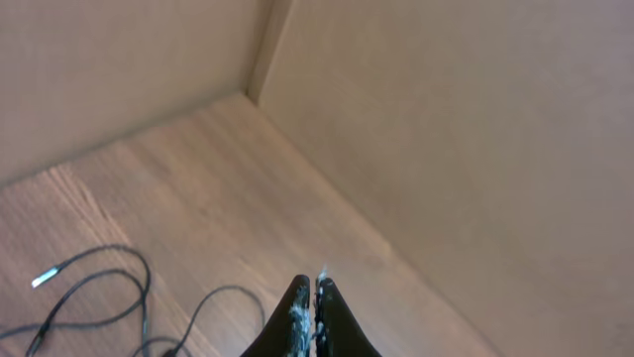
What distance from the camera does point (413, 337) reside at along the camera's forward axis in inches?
23.12

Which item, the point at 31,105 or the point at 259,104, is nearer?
the point at 31,105

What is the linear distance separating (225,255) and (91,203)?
227mm

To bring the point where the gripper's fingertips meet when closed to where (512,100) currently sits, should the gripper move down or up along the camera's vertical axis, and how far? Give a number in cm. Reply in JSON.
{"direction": "up", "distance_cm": 13.7}

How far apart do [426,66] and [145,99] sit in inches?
18.88

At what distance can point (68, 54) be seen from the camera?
0.422 m

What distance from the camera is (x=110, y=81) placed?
496 mm

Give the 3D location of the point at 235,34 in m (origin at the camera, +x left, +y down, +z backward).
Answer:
(0.159, -0.280, -0.619)

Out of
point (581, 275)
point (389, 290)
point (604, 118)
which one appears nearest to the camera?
point (604, 118)

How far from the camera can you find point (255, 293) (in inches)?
20.79

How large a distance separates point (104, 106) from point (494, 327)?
0.807 m

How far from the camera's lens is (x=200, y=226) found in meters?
0.555

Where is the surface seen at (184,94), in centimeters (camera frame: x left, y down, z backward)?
(26.5, -16.8, -63.8)

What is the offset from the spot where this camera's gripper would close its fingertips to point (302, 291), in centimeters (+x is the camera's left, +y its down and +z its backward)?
(0.3, -0.5, 1.3)

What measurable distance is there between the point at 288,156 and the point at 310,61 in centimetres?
20.9

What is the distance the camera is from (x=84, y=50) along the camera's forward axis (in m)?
0.434

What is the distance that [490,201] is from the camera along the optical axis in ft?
1.652

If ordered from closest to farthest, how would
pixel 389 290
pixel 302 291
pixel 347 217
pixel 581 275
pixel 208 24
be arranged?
1. pixel 302 291
2. pixel 581 275
3. pixel 208 24
4. pixel 389 290
5. pixel 347 217

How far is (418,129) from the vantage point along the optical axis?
20.63 inches

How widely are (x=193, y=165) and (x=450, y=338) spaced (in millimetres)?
594

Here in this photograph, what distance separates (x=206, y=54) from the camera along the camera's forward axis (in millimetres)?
602

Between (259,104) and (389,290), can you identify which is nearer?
(389,290)

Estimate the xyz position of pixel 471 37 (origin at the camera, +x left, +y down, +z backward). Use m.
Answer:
(-0.199, -0.184, -0.413)

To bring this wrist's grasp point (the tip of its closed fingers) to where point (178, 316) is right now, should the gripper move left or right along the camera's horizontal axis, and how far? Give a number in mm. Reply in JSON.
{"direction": "left", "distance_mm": 204}

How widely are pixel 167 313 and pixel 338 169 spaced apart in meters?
0.404

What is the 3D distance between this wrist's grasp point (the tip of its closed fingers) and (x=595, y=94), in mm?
435

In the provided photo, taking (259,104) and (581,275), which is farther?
(259,104)
